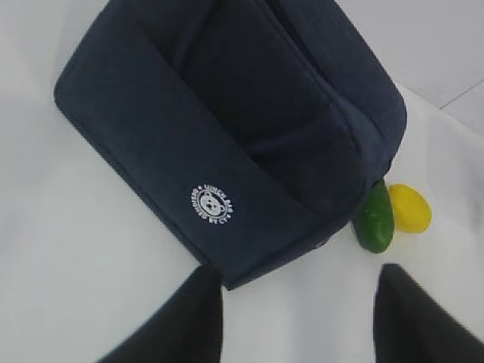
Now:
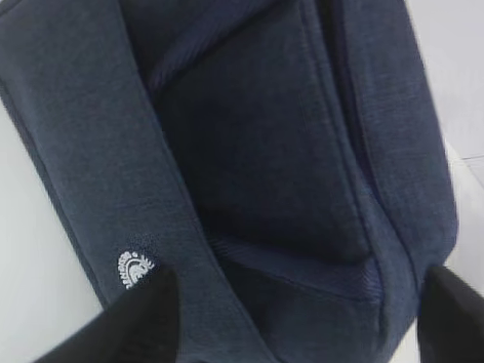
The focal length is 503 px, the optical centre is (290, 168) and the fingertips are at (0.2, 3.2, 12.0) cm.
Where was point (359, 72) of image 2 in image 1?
[297, 22]
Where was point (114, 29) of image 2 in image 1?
[144, 45]
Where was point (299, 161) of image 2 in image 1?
[273, 69]
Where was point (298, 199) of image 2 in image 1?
[284, 97]
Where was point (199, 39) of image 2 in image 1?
[194, 27]
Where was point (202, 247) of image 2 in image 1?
[238, 153]
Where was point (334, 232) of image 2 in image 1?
[308, 101]
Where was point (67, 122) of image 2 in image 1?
[130, 120]
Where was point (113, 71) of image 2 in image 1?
[151, 69]
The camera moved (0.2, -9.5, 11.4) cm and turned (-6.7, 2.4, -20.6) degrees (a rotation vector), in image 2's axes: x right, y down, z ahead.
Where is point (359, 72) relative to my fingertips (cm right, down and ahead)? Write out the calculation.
Same point in image 1: (297, 22)
Lens distortion: small
With the camera's turn undone = (297, 22) rotated by (6.7, -2.4, 20.6) degrees = (340, -34)
Shift in y = -34 - 72 = -106 px
Pixels from centre = -34 - 168 = -202 px
Depth = (focal length * move down - pixels from centre * move ahead) / shift = (503 * (-9.5) - (-202) * 11.4) / (-106) = (-4778.5 - (-2302.8)) / (-106) = -2475.7 / (-106) = 23.4 cm
Right of the camera = (x - centre x) * depth / focal length = (359 - 290) * 23.4 / 503 = 3.2 cm
Down from the camera = (y - centre y) * depth / focal length = (72 - 168) * 23.4 / 503 = -4.5 cm
From the fingertips = (right, down, depth) - fingertips = (3.2, -4.5, 23.4) - (0.2, 3.2, 12.0) = (3.0, -7.7, 11.4) cm
Between the fingers? no
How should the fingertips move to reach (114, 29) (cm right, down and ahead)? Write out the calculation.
Same point in image 1: (144, 45)
Lens distortion: small
With the camera's turn undone = (144, 45) rotated by (6.7, -2.4, 20.6) degrees = (181, -71)
Shift in y = -71 - 29 = -100 px
Pixels from centre = -71 - 168 = -239 px
Depth = (focal length * move down - pixels from centre * move ahead) / shift = (503 * (-9.5) - (-239) * 11.4) / (-100) = (-4778.5 - (-2724.6)) / (-100) = -2053.9 / (-100) = 20.5 cm
Right of the camera = (x - centre x) * depth / focal length = (114 - 290) * 20.5 / 503 = -7.2 cm
Down from the camera = (y - centre y) * depth / focal length = (29 - 168) * 20.5 / 503 = -5.7 cm
From the fingertips = (right, down, depth) - fingertips = (-7.2, -5.7, 20.5) - (0.2, 3.2, 12.0) = (-7.4, -8.9, 8.5) cm
Between the fingers? no
